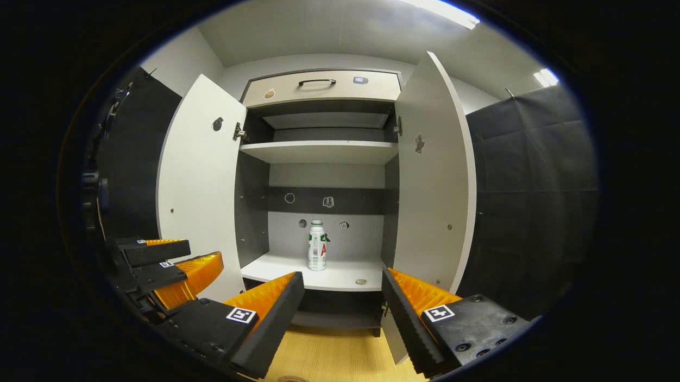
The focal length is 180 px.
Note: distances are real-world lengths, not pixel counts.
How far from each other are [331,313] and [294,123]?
88.1 centimetres

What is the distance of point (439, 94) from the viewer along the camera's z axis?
0.659 feet

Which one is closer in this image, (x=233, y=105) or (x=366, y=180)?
(x=233, y=105)

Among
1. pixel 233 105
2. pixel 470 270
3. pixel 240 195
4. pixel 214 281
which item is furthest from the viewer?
pixel 470 270

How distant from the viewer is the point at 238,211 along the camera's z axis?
0.476 m

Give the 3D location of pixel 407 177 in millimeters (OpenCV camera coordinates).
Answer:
(156, -35, 378)

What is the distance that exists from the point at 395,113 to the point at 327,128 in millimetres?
329

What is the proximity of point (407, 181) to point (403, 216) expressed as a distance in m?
0.096

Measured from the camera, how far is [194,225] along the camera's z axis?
279 mm

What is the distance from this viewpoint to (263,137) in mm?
611

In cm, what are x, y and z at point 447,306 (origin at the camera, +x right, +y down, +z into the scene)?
(5.9, 7.1, 6.0)

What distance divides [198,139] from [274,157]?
13.10 inches

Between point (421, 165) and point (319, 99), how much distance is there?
1.199ft

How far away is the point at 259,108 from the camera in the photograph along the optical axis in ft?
1.520

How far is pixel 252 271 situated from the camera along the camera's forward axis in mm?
454

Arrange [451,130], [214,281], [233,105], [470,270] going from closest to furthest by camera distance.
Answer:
[451,130]
[214,281]
[233,105]
[470,270]

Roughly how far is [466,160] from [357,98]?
0.399 meters

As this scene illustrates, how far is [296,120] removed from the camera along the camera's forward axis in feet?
2.045

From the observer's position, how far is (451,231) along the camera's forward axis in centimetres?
19.3

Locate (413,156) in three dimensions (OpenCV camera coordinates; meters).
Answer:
(0.157, -0.084, 0.340)

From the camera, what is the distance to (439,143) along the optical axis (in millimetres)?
231

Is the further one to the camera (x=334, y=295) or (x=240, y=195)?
(x=334, y=295)

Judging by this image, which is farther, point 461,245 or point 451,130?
point 451,130
